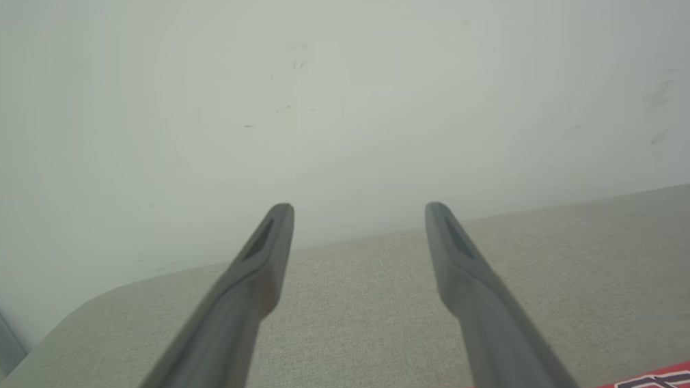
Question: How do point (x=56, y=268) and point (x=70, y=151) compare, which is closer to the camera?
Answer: point (x=70, y=151)

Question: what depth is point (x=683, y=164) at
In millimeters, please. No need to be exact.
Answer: 700 millimetres

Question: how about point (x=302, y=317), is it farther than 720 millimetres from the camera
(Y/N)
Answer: N

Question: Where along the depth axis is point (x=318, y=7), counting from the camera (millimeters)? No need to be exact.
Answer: 546 millimetres

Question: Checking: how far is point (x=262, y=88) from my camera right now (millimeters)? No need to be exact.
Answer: 589 millimetres

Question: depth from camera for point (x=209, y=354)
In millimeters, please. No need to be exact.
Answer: 64 millimetres

